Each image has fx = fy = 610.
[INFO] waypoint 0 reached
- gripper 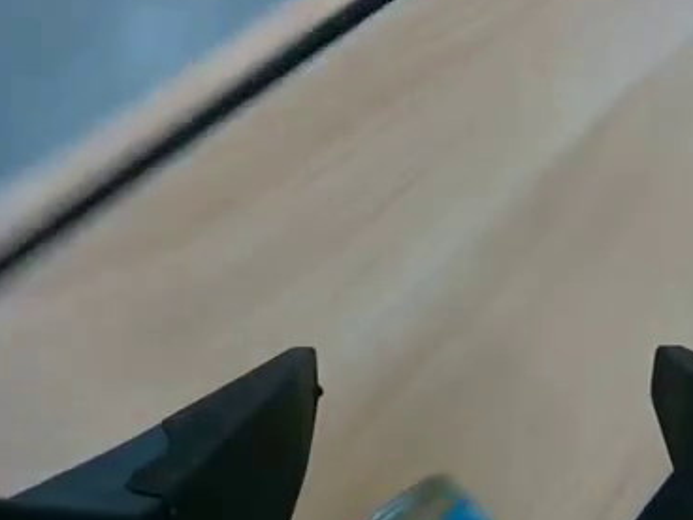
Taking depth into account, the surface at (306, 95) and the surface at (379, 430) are 5 inches apart.
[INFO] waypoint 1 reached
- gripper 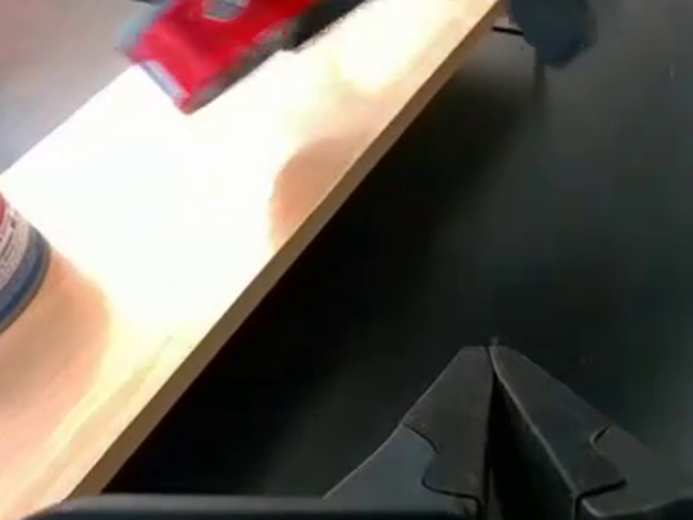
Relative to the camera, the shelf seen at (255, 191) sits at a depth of 11 inches.
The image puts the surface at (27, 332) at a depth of 11 inches.
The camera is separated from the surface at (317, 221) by 11 inches.
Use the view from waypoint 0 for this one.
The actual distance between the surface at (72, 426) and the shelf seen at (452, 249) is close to 5 inches.
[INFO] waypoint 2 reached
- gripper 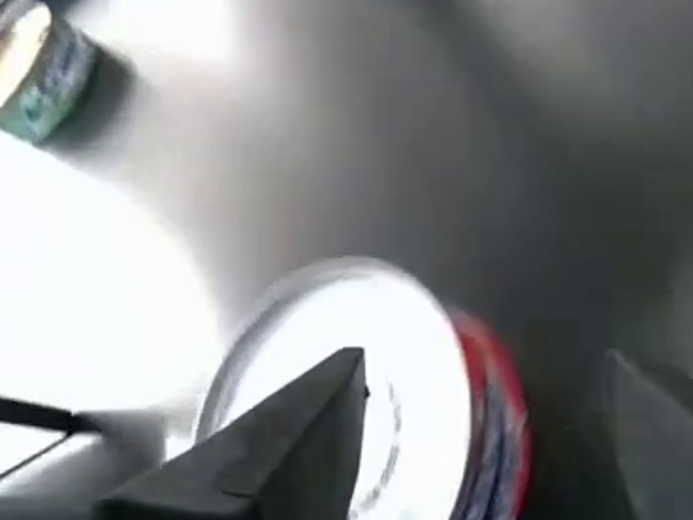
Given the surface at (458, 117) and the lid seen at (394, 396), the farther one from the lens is the surface at (458, 117).
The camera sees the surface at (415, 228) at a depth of 8 inches.
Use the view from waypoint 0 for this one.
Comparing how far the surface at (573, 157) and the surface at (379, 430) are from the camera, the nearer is the surface at (379, 430).
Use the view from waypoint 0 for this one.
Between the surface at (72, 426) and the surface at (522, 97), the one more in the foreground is the surface at (72, 426).
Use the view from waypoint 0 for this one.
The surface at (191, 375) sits 8 inches from the camera.
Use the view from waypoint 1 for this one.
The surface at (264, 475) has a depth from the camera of 10 inches.
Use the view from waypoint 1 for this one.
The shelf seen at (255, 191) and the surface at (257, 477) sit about 5 inches from each other.
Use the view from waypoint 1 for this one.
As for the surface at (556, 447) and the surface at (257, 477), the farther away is the surface at (257, 477).
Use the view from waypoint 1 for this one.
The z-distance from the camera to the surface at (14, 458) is 10 inches.
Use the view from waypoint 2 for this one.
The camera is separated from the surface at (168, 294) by 11 inches.
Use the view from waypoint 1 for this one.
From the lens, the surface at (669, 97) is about 12 inches away.
